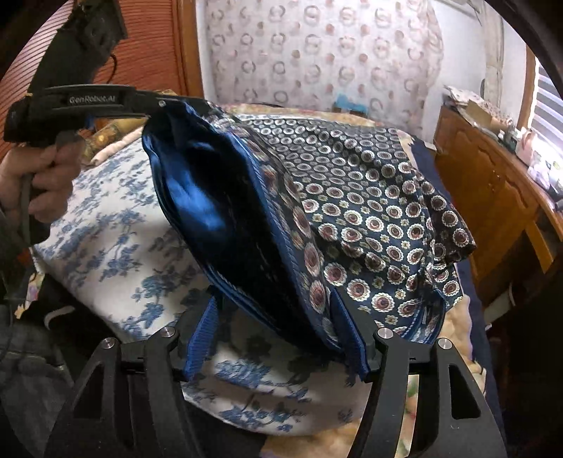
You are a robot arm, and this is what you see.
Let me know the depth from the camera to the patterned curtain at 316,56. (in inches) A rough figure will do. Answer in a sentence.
The patterned curtain at 316,56 appears at a camera distance of 59 in.

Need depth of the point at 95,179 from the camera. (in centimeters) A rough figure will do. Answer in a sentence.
The z-distance from the camera to the point at 95,179 is 31 cm.

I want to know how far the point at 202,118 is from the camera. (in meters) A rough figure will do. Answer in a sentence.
In this image, the depth of the point at 202,118 is roughly 0.12 m.

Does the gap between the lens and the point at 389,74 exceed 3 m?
no

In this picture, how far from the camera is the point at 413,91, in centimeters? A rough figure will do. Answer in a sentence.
In camera coordinates, the point at 413,91 has a depth of 137 cm.

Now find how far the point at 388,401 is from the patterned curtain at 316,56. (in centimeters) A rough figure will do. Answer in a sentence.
The segment joining the patterned curtain at 316,56 and the point at 388,401 has a length of 225 cm.

